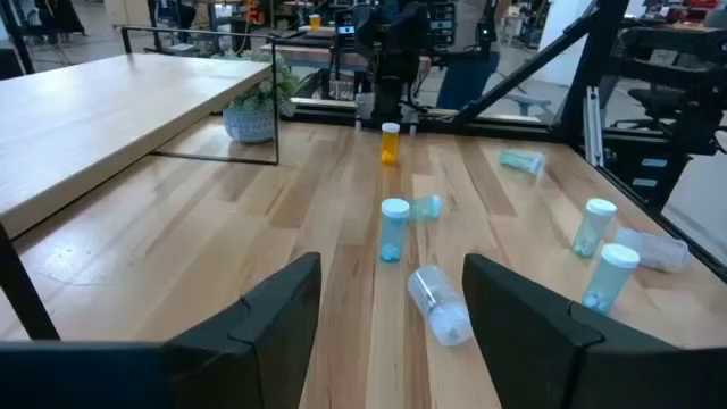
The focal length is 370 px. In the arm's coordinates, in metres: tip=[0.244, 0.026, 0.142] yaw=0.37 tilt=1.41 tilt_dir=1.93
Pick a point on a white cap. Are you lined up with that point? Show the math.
White cap: at (619, 256)
Spot straight below the gripper: below the picture
Error right in the picture ≈ 0.205 m
Error up in the picture ≈ 0.158 m
Picture right, in the arm's axes = (cos(yaw), sin(yaw)) = (cos(0.37), sin(0.37)) = (0.932, 0.362)
Picture up, in the arm's axes = (-sin(yaw), cos(yaw)) = (-0.362, 0.932)
Move = error right · picture right + error up · picture up = 0.205 · (0.932, 0.362) + 0.158 · (-0.362, 0.932) = (0.134, 0.221) m
Goal = tip + move = (0.244, 0.026) + (0.134, 0.221) = (0.378, 0.247) m
Length of the move = √(0.134² + 0.221²) = 0.258 m
Lined up (within 0.02 m)? 0.258 ≥ 0.02, so no
